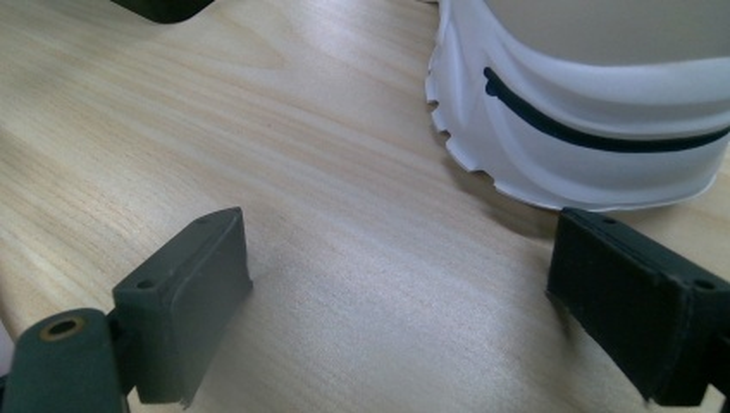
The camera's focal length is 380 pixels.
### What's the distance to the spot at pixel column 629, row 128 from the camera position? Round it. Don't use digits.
eight centimetres

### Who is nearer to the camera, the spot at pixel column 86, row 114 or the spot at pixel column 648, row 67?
the spot at pixel column 648, row 67

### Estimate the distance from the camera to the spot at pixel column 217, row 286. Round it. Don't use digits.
seven centimetres

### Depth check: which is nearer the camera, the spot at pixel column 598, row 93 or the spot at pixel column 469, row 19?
the spot at pixel column 598, row 93

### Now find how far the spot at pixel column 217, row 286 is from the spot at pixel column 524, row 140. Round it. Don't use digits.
eight centimetres

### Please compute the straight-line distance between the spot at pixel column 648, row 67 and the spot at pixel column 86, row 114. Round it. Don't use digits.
seventeen centimetres

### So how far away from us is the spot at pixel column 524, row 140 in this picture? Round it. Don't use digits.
nine centimetres

